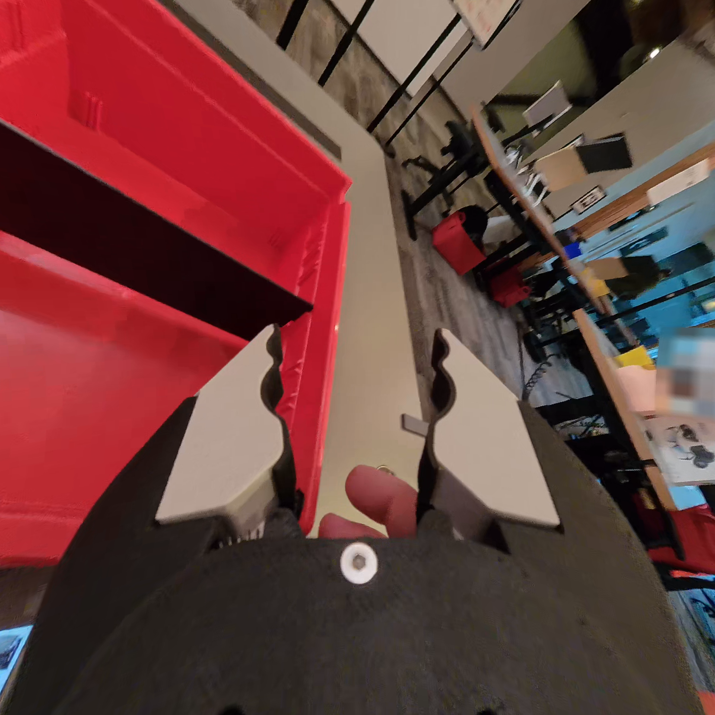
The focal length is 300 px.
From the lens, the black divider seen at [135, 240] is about 16.4 cm away.
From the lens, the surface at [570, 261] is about 259.5 cm away.
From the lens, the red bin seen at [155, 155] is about 25.1 cm away.
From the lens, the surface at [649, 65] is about 498.4 cm away.
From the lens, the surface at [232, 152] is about 25.0 cm away.
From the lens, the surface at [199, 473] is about 6.8 cm away.
